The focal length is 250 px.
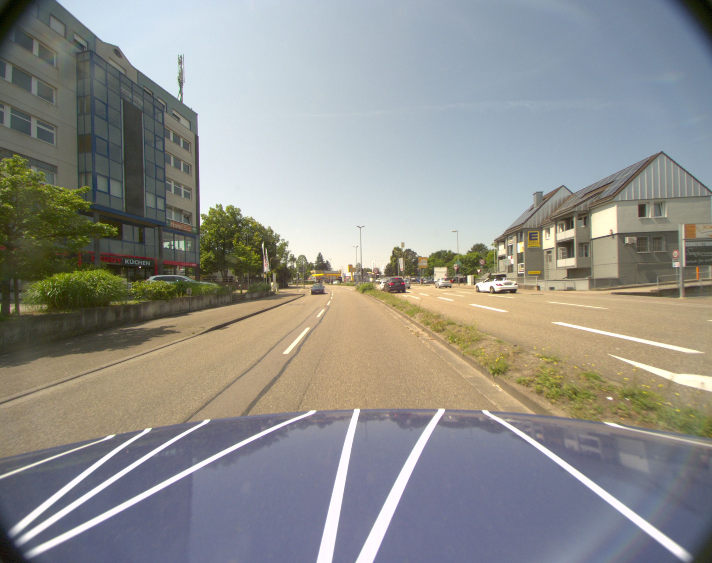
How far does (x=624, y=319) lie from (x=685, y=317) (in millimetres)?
1985

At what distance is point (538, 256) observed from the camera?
33738 millimetres

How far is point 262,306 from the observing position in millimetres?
17091

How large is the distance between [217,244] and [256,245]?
884 cm

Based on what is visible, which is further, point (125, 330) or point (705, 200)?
point (705, 200)

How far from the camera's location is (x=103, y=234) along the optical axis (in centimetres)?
826

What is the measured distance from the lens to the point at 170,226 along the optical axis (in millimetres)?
27848

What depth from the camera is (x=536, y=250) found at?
3372cm

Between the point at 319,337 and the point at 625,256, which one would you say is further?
the point at 625,256

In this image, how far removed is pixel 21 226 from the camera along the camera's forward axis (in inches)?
250

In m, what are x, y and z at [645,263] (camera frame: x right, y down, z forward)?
(26.44, -1.90, 22.98)

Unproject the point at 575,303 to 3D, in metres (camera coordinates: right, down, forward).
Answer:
(10.81, 0.93, 12.40)

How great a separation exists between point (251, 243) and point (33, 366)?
201 feet

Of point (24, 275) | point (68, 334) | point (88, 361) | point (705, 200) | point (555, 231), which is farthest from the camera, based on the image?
point (555, 231)

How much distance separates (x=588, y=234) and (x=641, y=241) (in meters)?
4.76

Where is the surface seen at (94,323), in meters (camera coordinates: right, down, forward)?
(-9.45, 1.40, 8.97)

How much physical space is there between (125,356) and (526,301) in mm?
16941

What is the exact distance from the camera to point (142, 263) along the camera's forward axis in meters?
24.8

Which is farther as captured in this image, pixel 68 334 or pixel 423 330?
pixel 68 334

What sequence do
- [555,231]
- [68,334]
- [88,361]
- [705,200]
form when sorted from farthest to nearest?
1. [555,231]
2. [705,200]
3. [68,334]
4. [88,361]

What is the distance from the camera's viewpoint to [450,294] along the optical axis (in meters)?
21.7

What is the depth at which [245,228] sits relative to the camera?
63.0m

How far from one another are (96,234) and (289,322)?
22.7 feet
